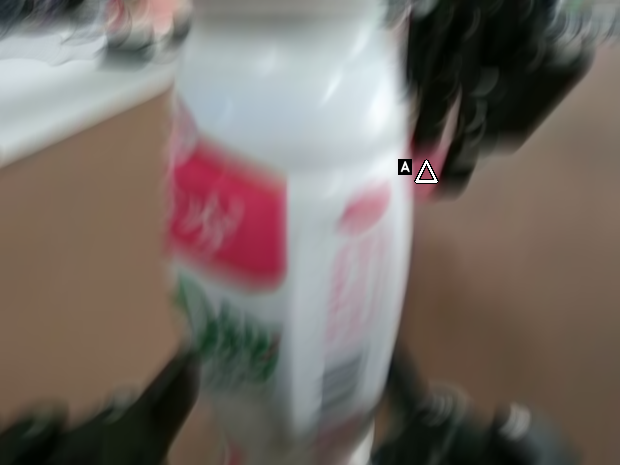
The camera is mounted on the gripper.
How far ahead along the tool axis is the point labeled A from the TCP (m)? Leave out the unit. 0.142
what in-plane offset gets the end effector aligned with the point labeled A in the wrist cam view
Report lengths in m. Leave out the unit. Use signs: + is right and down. (+0.093, -0.084)
